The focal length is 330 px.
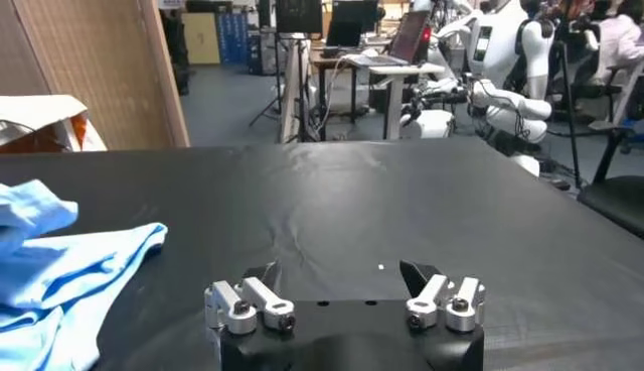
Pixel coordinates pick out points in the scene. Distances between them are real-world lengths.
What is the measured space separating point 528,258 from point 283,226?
288mm

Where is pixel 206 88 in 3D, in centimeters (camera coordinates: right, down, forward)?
(-177.0, -155.7, 498.9)

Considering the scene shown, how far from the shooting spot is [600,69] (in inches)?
108.38

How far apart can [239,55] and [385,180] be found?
6.462 m

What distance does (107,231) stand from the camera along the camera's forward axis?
41.9 cm

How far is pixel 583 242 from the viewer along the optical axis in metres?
0.386

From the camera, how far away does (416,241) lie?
0.395 m

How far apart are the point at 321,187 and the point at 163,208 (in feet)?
0.754

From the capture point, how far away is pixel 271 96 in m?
4.489

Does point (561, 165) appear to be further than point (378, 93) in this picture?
No

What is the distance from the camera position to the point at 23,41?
1492 mm

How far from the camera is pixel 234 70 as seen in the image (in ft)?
20.767

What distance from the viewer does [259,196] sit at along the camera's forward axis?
0.493 m

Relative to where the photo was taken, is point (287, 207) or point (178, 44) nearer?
point (287, 207)

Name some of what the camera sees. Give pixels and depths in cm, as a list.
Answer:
- shirt (59, 267): 32.4 cm

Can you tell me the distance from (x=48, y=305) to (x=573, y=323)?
1.525ft

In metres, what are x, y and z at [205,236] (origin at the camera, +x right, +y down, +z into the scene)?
(-0.146, 0.055, 0.408)

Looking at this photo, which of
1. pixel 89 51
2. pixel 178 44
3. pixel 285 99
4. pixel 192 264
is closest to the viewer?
pixel 192 264
